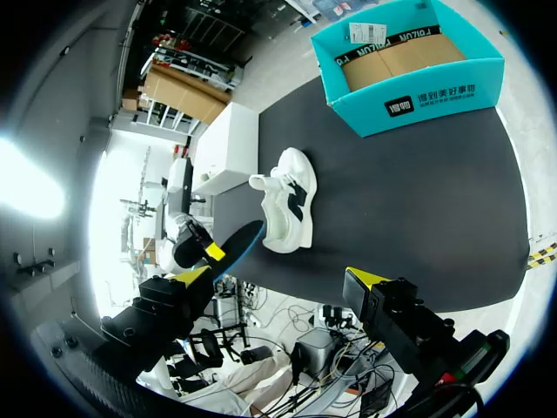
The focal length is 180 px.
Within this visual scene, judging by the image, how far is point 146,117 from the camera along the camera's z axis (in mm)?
3802

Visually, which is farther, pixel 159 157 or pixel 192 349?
pixel 159 157

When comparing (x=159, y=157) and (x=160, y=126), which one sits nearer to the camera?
(x=160, y=126)

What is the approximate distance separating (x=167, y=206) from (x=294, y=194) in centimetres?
226.2

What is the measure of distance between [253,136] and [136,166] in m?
4.81

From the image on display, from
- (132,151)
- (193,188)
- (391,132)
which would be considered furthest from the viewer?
(132,151)

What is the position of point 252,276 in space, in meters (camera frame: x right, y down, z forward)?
(-0.101, 0.266, 0.650)

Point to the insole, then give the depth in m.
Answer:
(237, 244), 0.377 m

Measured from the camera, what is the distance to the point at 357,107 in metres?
0.29

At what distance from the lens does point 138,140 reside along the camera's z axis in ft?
12.31

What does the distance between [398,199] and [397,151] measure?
106 millimetres

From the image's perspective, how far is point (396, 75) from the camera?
31.2cm

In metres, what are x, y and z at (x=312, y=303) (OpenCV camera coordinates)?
(0.261, 0.776, 1.298)

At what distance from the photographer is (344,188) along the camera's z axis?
428 millimetres

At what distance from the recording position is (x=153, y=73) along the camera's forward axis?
1987 mm

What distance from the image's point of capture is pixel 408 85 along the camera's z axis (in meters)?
0.20

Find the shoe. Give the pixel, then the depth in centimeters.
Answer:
[288,205], 43.3 centimeters

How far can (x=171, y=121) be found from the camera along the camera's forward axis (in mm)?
4341

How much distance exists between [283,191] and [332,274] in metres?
0.24
